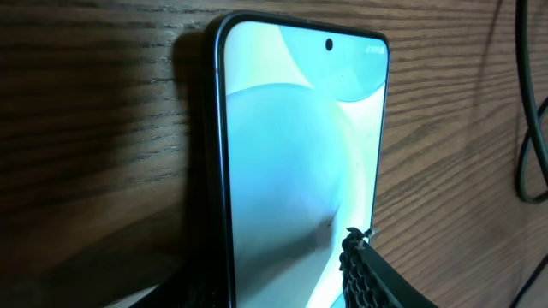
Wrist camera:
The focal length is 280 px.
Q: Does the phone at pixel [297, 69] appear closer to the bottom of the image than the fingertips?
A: No.
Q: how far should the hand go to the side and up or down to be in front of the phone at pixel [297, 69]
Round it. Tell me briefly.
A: Jog 0.01 m to the right and 0.06 m up.
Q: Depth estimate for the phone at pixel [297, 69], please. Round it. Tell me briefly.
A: 0.08 m or so.
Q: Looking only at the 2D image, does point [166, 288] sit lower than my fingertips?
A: Yes.
